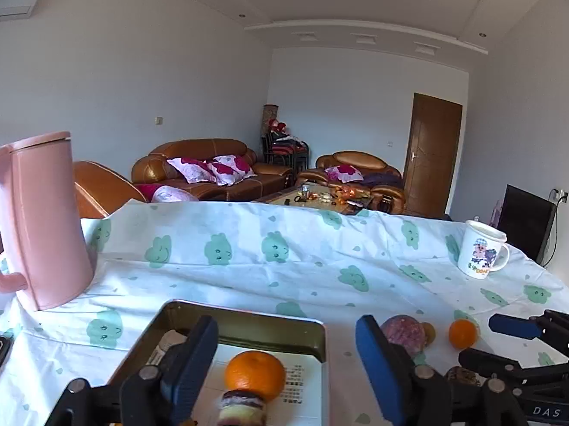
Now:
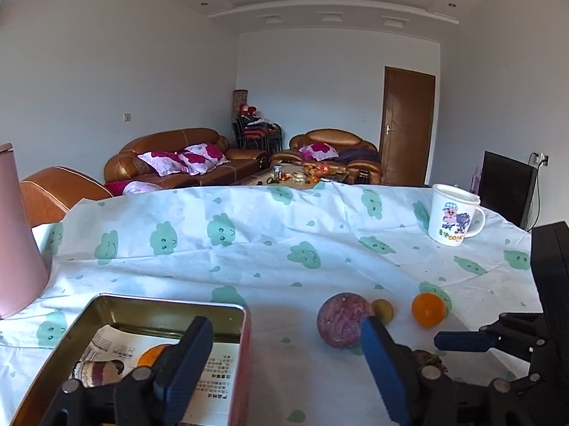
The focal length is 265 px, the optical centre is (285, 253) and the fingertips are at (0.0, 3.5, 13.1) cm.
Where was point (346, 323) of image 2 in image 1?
[405, 341]
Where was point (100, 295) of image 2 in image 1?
[173, 301]
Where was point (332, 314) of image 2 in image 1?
[394, 332]
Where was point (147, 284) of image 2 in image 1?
[209, 293]
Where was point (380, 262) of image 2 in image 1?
[419, 289]
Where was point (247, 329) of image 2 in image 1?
[327, 342]
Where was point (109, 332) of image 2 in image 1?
[174, 337]
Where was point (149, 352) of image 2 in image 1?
[235, 362]
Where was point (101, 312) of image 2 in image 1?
[170, 317]
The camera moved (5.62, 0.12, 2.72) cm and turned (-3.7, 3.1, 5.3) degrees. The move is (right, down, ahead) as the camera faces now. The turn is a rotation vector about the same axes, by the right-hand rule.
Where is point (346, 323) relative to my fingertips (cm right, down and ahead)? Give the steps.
In image 1: (405, 341)
Lens distortion: too large to triangulate
Depth by eye ≈ 19.9 cm
Right of the camera ≈ 4.8 cm
Down from the camera ≈ 5.6 cm
From the fingertips = (right, down, depth) - fingertips = (4.8, 5.6, 19.9) - (0.0, 3.5, 13.1) = (4.8, 2.1, 6.8) cm
Between the fingers? no
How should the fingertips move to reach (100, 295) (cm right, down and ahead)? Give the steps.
In image 1: (173, 301)
Lens distortion: too large to triangulate
Depth by eye ≈ 19.3 cm
Right of the camera ≈ -16.7 cm
Down from the camera ≈ 3.8 cm
From the fingertips = (right, down, depth) - fingertips = (-16.7, 3.8, 19.3) - (0.0, 3.5, 13.1) = (-16.7, 0.3, 6.2) cm
Between the fingers? no
